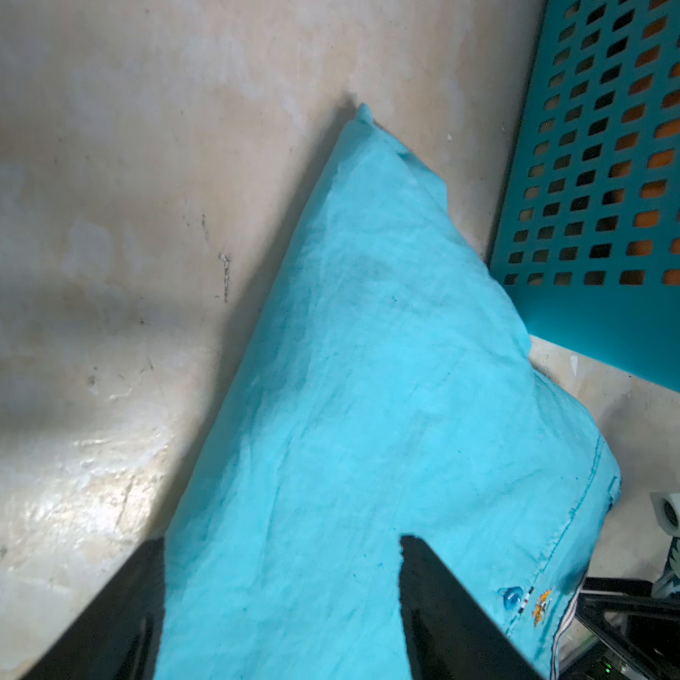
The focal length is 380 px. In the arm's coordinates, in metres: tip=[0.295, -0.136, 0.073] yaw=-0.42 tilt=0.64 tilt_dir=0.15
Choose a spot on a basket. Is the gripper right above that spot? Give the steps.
Basket: at (664, 95)
Where the gripper would land: (226, 476)
Offset right in the image ≈ 0.160 m
Offset up in the image ≈ 0.130 m
Image right, in the arm's axes = (cos(yaw), sin(yaw)) = (cos(-0.42), sin(-0.42)) = (0.913, -0.408)
Image up, in the arm's axes = (-sin(yaw), cos(yaw)) = (0.408, 0.913)
Move = offset right * image right + offset up * image up = 0.160 * (0.913, -0.408) + 0.130 * (0.408, 0.913) = (0.199, 0.053) m
Target = tip + move = (0.295, -0.136) + (0.199, 0.053) = (0.494, -0.083) m
Length of the move = sqrt(0.199^2 + 0.053^2) = 0.206 m
Lined up (within 0.02 m)? 0.206 >= 0.02, so no
